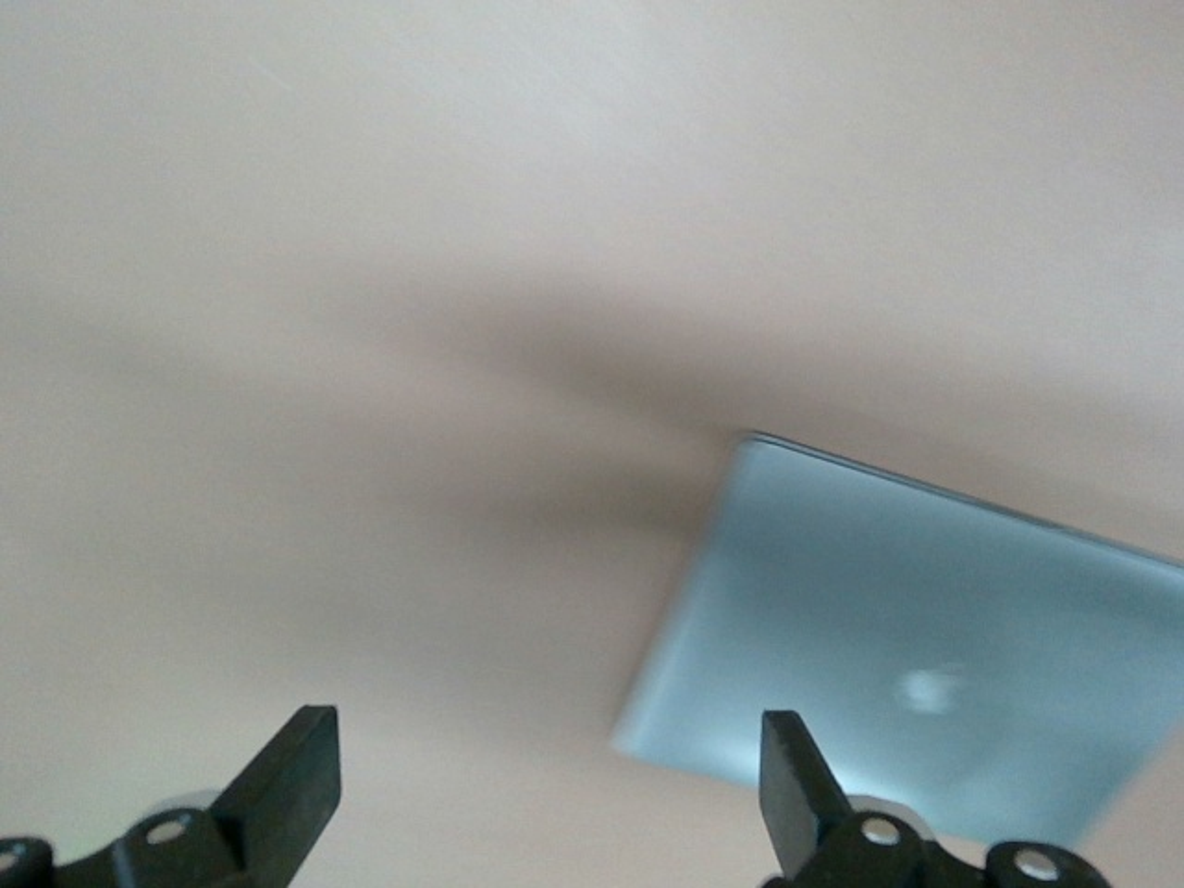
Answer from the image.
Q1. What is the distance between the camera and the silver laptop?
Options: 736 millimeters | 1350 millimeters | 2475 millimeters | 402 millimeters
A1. 402 millimeters

